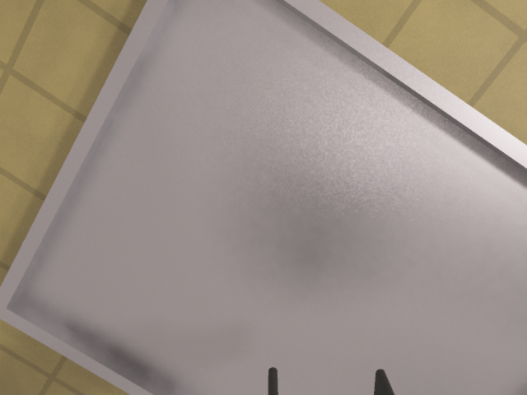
Q: To center the tray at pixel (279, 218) on the gripper's axis, what sideways and vertical motion is required in metres?
A: 0.017 to the left, 0.053 up
Q: Teleop question: on the wrist feed, do I drive up or down to aim at pixel (520, 5)?
A: up
Q: How far apart sideways are the gripper tips and pixel (195, 74), and in what direction in metres?
A: 0.059 to the left
Q: Compute the distance from the fingertips to pixel (519, 76). Report lengths in metres. Leave out the unit.
A: 0.166
Q: Teleop check — nudging the hand 0.15m forward, would it still be short of pixel (195, 74)?
A: no
